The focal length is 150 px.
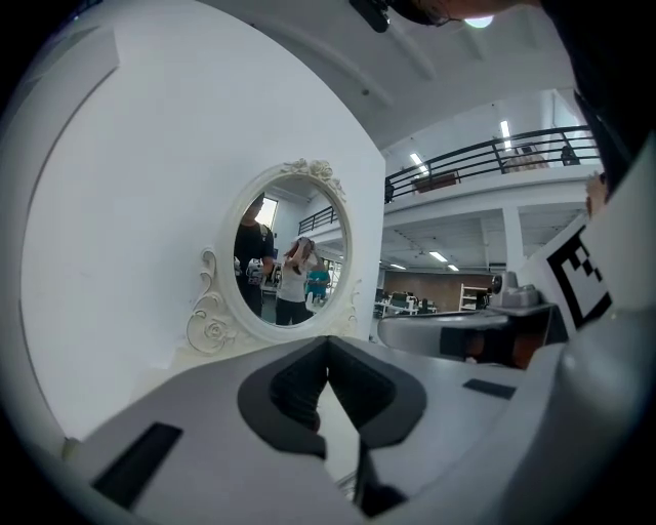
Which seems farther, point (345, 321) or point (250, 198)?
point (345, 321)

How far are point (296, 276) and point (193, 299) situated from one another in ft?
1.106

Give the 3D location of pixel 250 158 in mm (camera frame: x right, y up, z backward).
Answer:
(-254, 335, -422)

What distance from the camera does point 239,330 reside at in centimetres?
40.4

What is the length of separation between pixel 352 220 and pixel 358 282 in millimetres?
278

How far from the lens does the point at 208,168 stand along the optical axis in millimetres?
353

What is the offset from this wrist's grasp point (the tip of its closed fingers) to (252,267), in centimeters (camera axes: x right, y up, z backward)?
(-24.6, 3.2, -35.0)

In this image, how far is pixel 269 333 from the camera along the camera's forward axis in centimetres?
45.5

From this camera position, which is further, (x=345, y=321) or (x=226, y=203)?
(x=345, y=321)

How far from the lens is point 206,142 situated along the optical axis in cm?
33.8

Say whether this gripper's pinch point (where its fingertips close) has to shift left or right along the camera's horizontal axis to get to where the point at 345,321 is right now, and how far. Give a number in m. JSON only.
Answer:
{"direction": "right", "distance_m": 0.070}

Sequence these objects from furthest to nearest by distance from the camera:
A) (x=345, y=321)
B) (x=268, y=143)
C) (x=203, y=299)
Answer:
(x=345, y=321)
(x=268, y=143)
(x=203, y=299)

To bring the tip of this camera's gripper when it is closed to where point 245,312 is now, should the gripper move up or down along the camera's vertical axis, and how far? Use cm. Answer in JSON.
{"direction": "down", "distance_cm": 10.4}

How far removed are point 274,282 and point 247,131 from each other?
1.768 feet

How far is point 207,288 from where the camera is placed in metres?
0.360

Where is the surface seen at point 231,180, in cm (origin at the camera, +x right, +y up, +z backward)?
(-29.4, 24.2, -39.4)

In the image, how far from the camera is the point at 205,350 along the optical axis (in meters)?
0.337

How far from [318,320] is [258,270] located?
294 millimetres

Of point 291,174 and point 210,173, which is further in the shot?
point 291,174

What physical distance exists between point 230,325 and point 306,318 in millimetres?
276

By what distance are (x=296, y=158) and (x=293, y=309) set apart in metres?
0.560

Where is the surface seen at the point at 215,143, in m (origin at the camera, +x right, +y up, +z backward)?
(-0.357, 0.374, -0.355)

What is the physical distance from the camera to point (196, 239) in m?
0.346

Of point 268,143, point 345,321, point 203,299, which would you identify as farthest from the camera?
point 345,321

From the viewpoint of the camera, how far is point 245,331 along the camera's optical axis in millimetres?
414

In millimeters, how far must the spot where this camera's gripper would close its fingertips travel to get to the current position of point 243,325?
420

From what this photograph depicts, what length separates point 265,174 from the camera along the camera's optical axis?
1.473ft
